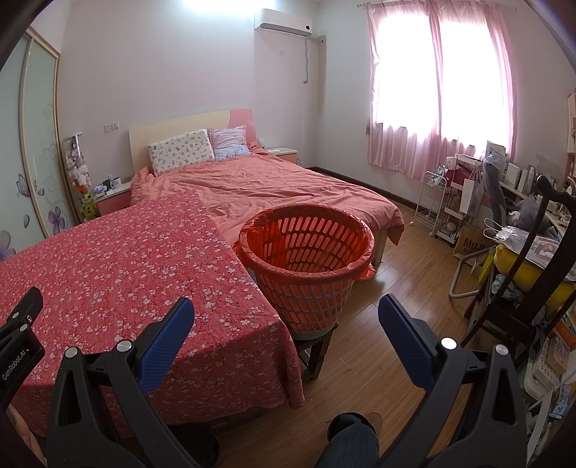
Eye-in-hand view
Q1. Distance of point <379, 341> from the lens? In centimetres, please.
A1. 90.8

Q2. Point <206, 407> is how far from the camera? In centimetres, please.
A2. 24.2

Q3. If I'm looking through this camera, how far away is point <322, 248>? In centimetres, please.
A3. 58.3

Q4. Depth to point <160, 353>, please. In centimetres, please.
A4. 6.9

Q5. For point <350, 124> and point <99, 202>, which is farther from the camera?
A5. point <350, 124>

Q6. So how far is point <206, 407> from point <350, 124>? In centimetres, please.
A6. 303.8

Q7. Compute the depth of point <440, 93> in camera coordinates. In centimetres, please.
A7. 139.0

Q8. Distance from point <99, 202> to point <160, 353>? In centimetres, please.
A8. 227.5

